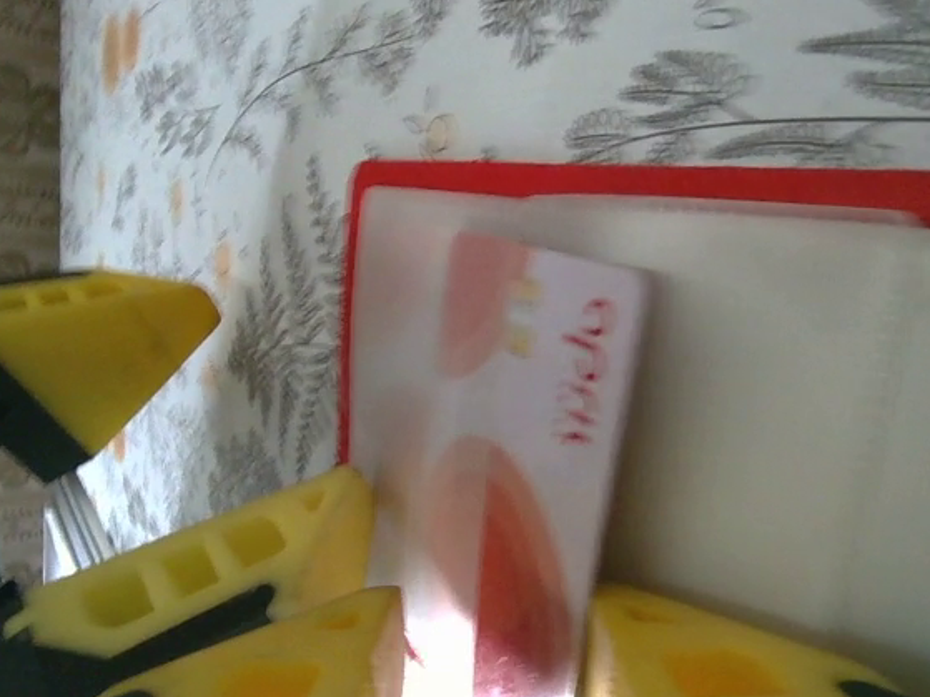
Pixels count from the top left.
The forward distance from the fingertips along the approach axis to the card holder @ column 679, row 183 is 0.9 inches.
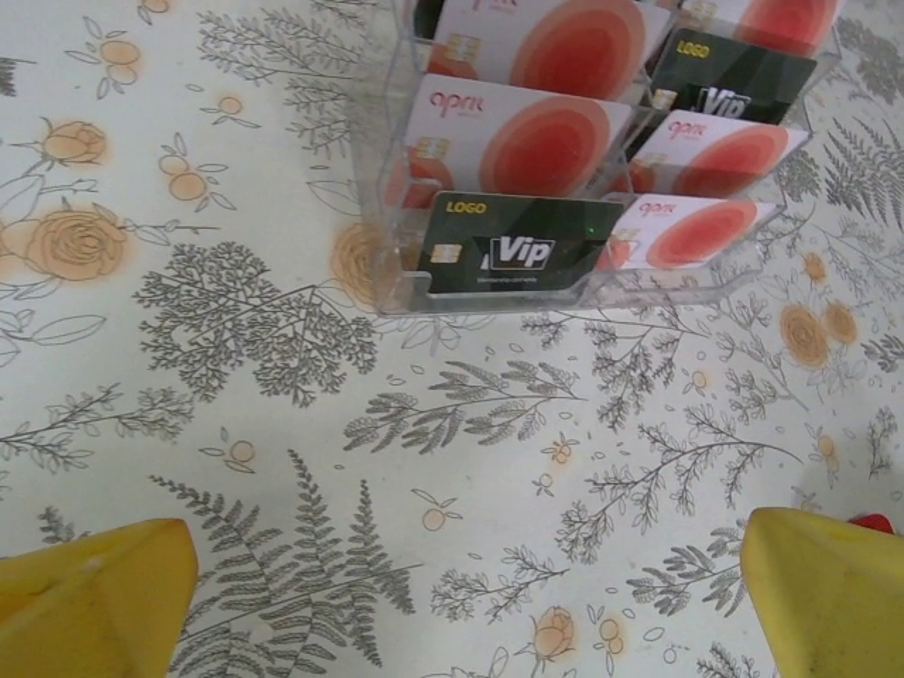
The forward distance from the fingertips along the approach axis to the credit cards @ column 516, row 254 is 5.8 inches.
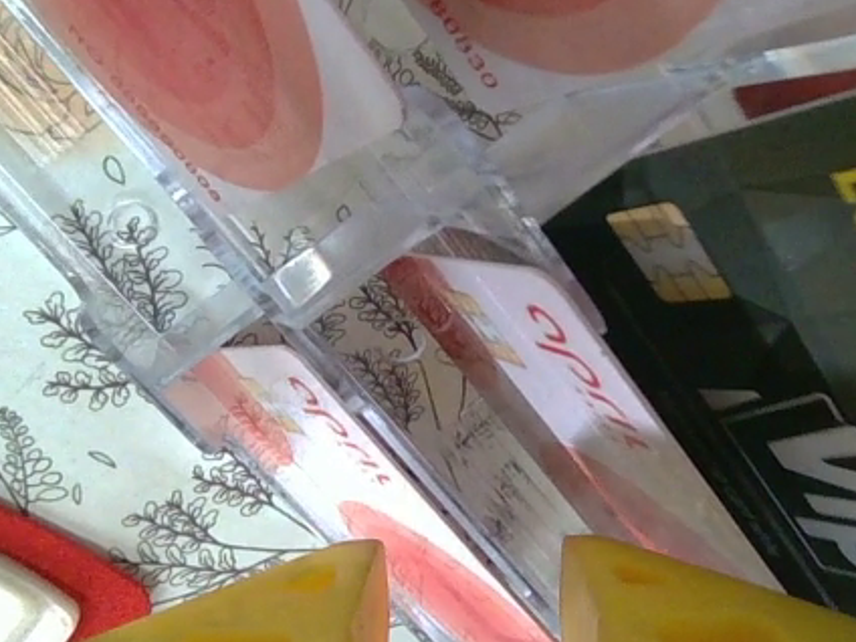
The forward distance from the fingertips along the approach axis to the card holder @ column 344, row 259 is 0.4 inches.
